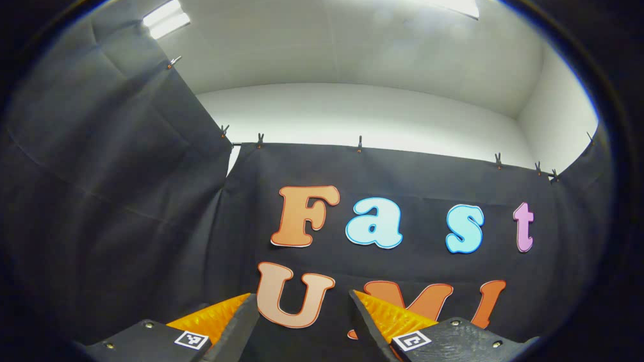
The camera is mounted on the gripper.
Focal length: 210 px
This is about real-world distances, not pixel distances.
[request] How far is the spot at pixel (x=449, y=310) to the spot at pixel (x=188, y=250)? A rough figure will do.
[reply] 1058 millimetres
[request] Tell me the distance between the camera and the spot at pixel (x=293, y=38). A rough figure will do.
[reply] 1333 millimetres
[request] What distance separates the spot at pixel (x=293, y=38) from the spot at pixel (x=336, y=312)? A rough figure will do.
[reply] 2064 millimetres
